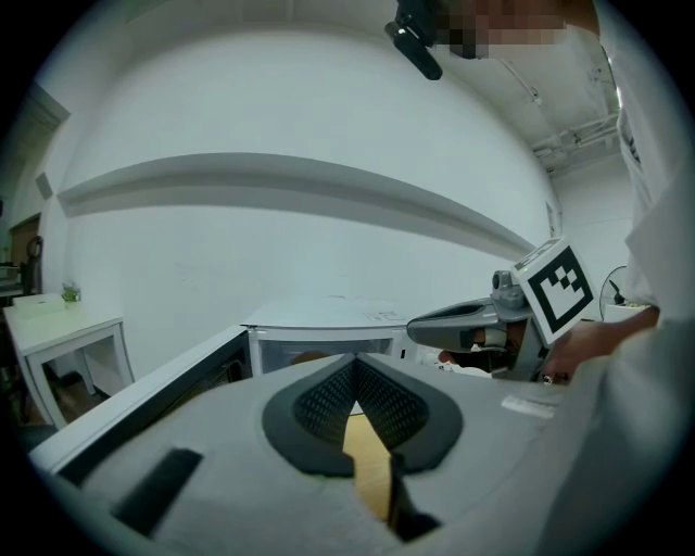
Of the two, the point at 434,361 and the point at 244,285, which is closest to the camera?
the point at 434,361
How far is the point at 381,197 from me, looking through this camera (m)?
0.755 m
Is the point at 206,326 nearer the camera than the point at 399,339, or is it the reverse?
the point at 399,339
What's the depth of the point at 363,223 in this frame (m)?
0.734 m
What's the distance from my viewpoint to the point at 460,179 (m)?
0.711 m
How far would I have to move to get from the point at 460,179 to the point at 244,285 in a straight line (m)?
1.182 m
